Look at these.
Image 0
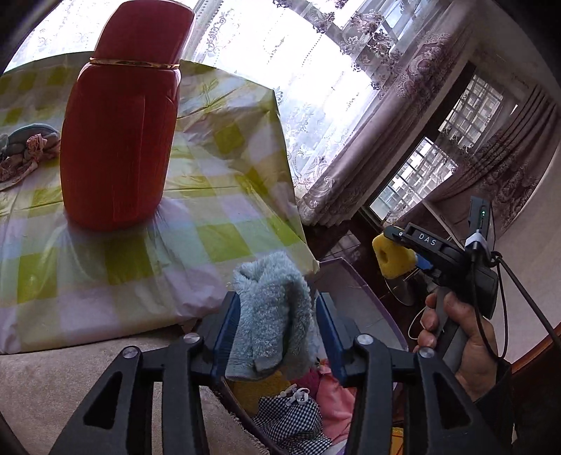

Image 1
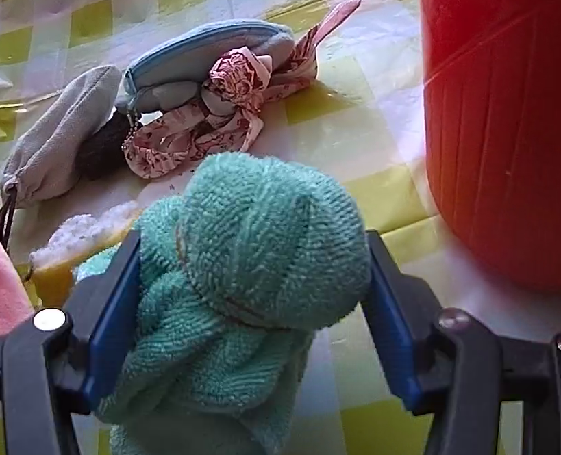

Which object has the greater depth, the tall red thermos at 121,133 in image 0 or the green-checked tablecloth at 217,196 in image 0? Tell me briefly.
Farther: the green-checked tablecloth
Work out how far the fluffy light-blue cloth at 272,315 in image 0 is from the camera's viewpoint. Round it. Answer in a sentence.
The camera is 13 cm from the fluffy light-blue cloth at 272,315 in image 0.
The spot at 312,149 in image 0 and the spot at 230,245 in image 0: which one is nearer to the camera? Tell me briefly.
Closer: the spot at 230,245 in image 0
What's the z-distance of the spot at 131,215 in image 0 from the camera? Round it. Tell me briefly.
Roughly 14 cm.
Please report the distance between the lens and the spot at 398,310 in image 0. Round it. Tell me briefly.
139 cm, roughly.
